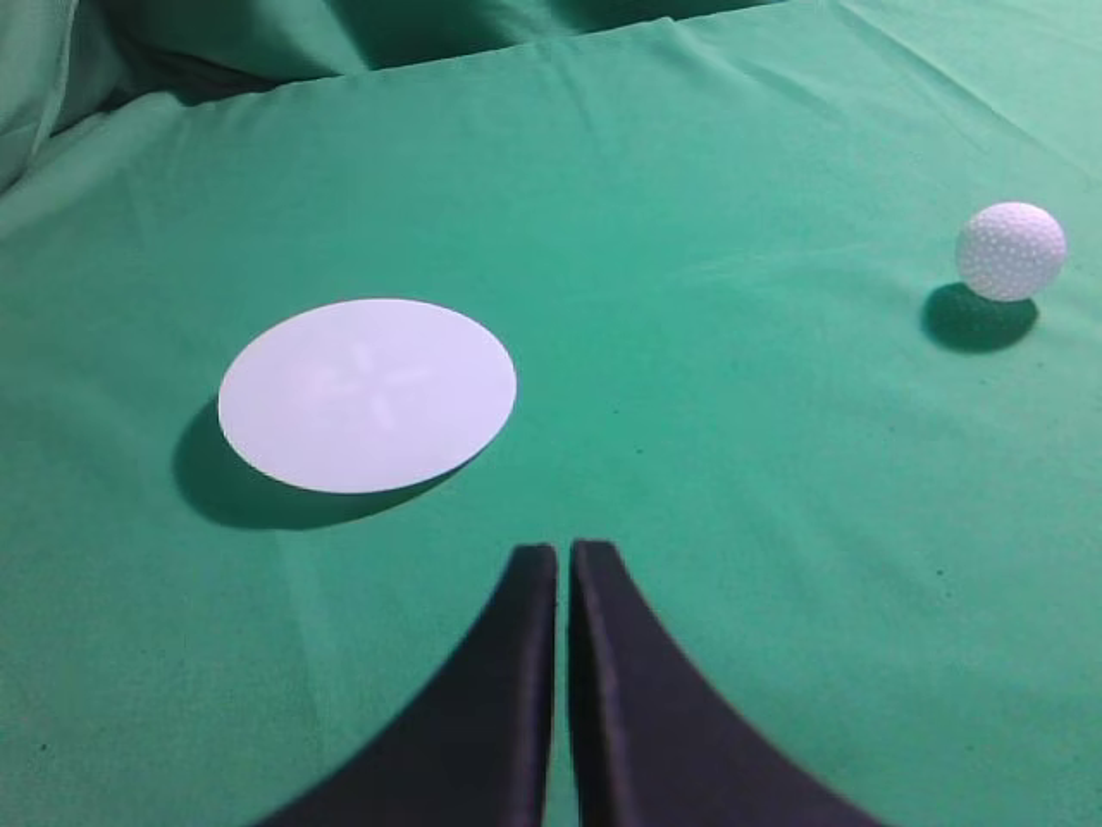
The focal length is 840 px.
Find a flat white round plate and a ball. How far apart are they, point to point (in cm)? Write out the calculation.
Flat white round plate: pixel (365, 393), depth ≈ 34.3 cm
Ball: pixel (1009, 252), depth ≈ 33.1 cm
Difference across the image ≈ 25.9 cm
Depth difference = 34.3 - 33.1 = 1.2 cm
Straight-line distance = √(difference across the image² + depth difference²) = √(25.9² + 1.2²) = 25.9 cm
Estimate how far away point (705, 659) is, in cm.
24.7
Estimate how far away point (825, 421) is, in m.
0.314
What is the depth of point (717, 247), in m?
0.412
